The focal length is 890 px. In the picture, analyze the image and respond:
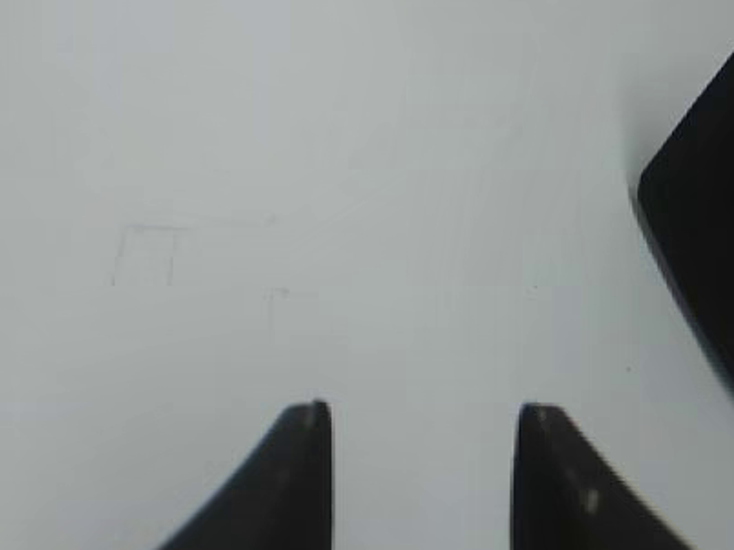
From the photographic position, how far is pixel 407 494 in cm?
35.5

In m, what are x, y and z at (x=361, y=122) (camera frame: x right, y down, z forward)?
(-0.003, -0.085, 0.497)

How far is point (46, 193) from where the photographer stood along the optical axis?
17.49 inches

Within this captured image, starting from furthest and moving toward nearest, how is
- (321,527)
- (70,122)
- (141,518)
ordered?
(70,122) → (141,518) → (321,527)

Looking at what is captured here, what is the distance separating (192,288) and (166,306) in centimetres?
1.5

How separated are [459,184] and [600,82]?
0.136 meters

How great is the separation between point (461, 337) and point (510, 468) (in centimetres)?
6.6

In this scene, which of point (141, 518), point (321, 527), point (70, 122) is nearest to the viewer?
point (321, 527)

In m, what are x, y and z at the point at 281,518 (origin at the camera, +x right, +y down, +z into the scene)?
(-0.008, 0.023, 0.088)

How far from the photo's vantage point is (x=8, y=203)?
0.439 m

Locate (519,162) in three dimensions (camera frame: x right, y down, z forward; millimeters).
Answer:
(84, -62, 487)

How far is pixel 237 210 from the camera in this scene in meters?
0.447

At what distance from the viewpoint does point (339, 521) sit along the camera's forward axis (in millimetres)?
346

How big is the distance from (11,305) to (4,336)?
1.6 cm

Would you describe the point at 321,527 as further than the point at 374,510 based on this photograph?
No

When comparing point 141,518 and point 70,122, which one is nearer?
point 141,518

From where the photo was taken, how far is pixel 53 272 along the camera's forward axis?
41.4cm

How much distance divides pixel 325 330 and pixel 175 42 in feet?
0.745

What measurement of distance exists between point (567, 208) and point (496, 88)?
101mm

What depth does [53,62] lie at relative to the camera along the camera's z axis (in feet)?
1.672

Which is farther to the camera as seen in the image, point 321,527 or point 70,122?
point 70,122

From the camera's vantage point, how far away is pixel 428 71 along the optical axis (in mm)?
532

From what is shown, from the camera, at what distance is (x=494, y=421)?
38.0cm
